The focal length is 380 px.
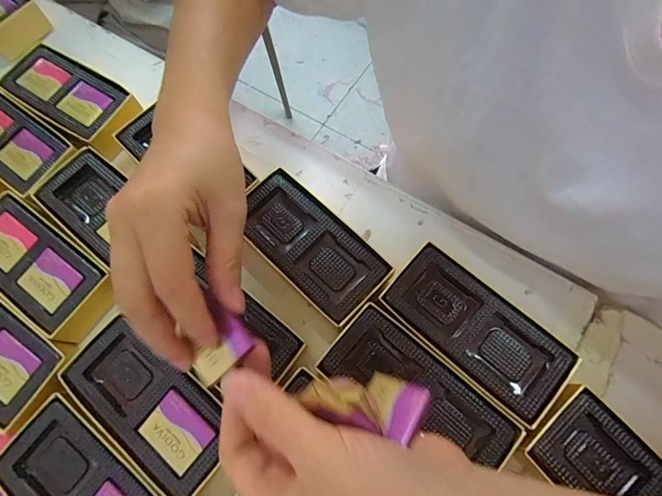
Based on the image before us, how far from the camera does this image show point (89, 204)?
28.2 centimetres

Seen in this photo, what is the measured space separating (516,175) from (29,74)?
39.2 centimetres

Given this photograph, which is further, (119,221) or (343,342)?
(343,342)

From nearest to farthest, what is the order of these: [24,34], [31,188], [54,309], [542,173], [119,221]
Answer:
[119,221]
[542,173]
[54,309]
[31,188]
[24,34]

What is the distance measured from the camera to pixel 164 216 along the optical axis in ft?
0.525

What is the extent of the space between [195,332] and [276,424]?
57 mm

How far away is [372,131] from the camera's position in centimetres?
119.3

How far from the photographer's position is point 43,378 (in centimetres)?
23.6

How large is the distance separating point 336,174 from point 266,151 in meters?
0.064

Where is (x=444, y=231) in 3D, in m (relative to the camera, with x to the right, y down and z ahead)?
(0.088, -0.013, 0.304)

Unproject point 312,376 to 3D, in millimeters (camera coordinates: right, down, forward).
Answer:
(-12, 79, 238)

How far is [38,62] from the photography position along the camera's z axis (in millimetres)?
320

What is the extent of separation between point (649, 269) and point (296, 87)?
1.191m

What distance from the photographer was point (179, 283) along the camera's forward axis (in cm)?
16.6

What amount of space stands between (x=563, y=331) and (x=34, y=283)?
1.215ft

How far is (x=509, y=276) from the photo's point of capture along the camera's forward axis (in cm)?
29.1

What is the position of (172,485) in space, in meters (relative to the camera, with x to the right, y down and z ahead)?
(-0.092, 0.137, 0.218)

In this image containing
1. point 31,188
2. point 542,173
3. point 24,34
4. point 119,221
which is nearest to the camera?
point 119,221

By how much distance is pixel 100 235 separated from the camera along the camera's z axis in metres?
0.269

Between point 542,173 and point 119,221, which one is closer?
point 119,221

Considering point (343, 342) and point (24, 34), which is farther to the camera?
point (24, 34)

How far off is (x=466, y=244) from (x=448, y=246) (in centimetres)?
1.3

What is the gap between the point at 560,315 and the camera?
28.1cm
